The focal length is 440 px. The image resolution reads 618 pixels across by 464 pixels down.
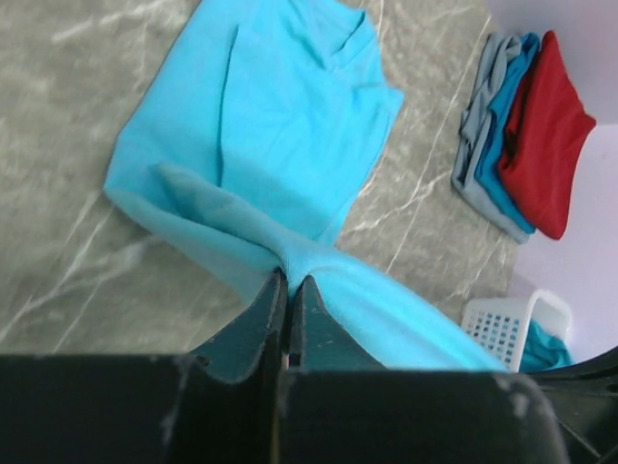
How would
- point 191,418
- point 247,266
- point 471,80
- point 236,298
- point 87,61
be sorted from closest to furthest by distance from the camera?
point 191,418, point 247,266, point 87,61, point 236,298, point 471,80

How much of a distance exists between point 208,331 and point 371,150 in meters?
0.226

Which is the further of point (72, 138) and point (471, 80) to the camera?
point (471, 80)

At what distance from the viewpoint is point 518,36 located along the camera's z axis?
24.61 inches

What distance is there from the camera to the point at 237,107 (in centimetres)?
31.6

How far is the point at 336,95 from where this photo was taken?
380mm

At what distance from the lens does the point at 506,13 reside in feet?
1.954

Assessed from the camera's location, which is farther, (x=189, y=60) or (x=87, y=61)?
(x=189, y=60)

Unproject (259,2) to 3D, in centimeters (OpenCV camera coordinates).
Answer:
(-3.6, -16.9, 31.9)

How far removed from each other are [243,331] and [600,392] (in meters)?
0.275

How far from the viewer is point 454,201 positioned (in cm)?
59.6

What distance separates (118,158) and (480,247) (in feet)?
1.882

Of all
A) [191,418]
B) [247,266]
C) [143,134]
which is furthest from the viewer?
[143,134]

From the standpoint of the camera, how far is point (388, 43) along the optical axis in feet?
1.462

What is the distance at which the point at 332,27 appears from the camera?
0.376m

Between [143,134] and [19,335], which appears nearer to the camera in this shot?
[19,335]

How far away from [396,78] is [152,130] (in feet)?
0.937

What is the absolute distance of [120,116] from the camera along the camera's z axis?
267 millimetres

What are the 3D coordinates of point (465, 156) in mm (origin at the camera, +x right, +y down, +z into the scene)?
(210, -101, 580)

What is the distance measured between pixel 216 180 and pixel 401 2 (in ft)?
0.975

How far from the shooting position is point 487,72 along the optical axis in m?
0.593

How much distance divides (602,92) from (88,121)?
0.778 metres

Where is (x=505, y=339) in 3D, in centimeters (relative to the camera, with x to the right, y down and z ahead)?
(26.6, 14.6, 58.5)
